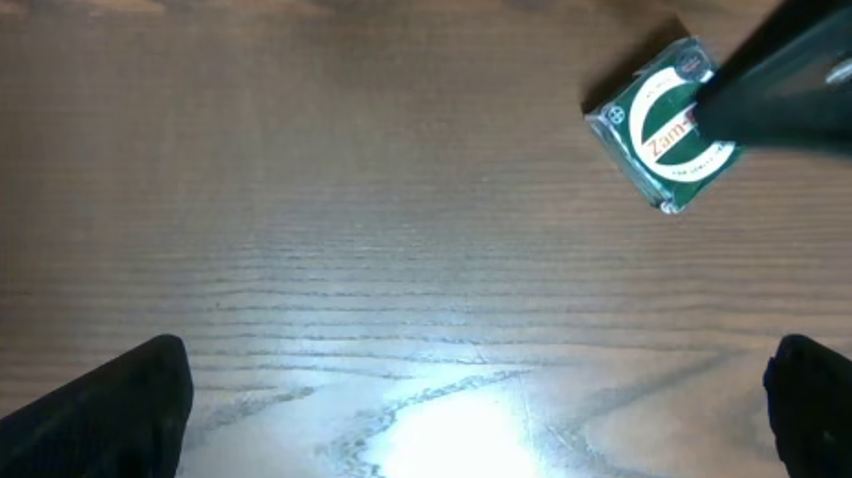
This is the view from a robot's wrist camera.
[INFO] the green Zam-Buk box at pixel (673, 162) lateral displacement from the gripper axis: Right by 9.5cm.
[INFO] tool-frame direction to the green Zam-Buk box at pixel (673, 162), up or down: Down.
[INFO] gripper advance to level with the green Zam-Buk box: 18.6cm.
